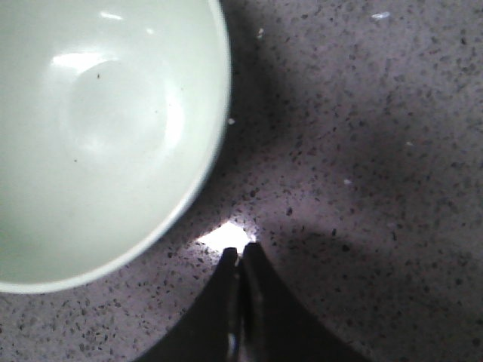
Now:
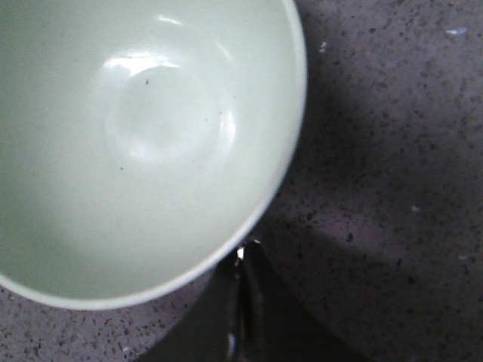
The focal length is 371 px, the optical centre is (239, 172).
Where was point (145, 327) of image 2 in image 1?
[101, 307]
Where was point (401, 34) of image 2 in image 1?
[331, 19]
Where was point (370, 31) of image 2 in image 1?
[302, 17]
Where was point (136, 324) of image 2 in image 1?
[93, 304]
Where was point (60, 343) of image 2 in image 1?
[20, 327]
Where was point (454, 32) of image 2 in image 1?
[379, 16]
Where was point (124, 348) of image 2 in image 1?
[82, 328]
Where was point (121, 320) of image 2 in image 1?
[78, 302]
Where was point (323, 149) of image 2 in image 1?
[263, 130]
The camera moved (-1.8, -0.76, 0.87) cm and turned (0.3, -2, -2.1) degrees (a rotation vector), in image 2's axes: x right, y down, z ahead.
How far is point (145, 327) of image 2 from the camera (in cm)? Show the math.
Same point in image 1: (101, 307)
Lens distortion: small
Corrected for the turn = (101, 307) rotated by (-0.3, 2, 2.1) degrees = (111, 303)
Shift in x = 111 - 145 = -34 px
Pixels from centre = 111 - 239 = -128 px
Depth = (focal length · move right - pixels from centre · move ahead) / shift = (371 · (-1.8) - (-128) · 0.87) / (-34) = (-667.8 - (-111.36)) / (-34) = -556.44 / (-34) = 16.4 cm
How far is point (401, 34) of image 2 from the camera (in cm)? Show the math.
Same point in image 1: (331, 19)
Lens distortion: small
Corrected for the turn = (331, 19) rotated by (-0.3, 2, 2.1) degrees = (350, 24)
Shift in x = 350 - 401 = -51 px
Pixels from centre = 350 - 239 = 111 px
Depth = (focal length · move right - pixels from centre · move ahead) / shift = (371 · (-1.8) - 111 · 0.87) / (-51) = (-667.8 - 96.57) / (-51) = -764.37 / (-51) = 15.0 cm
